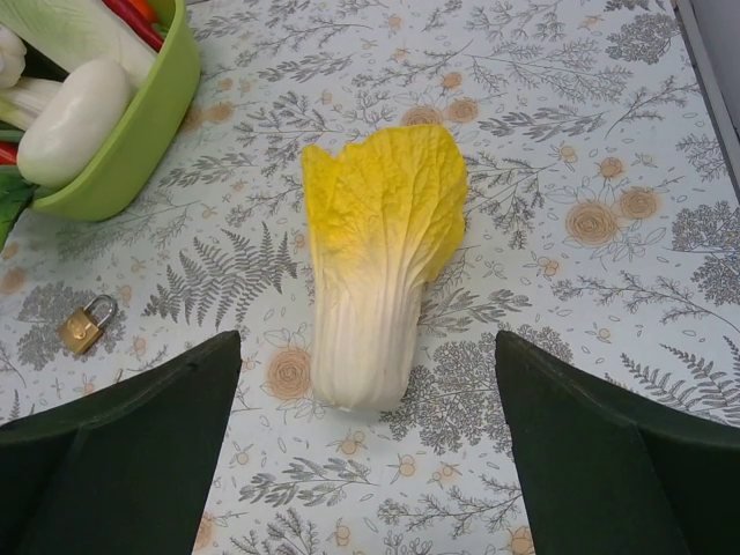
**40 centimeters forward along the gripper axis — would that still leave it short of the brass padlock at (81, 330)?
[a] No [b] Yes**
[a]

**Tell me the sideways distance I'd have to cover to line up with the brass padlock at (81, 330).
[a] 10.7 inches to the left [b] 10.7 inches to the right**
[a]

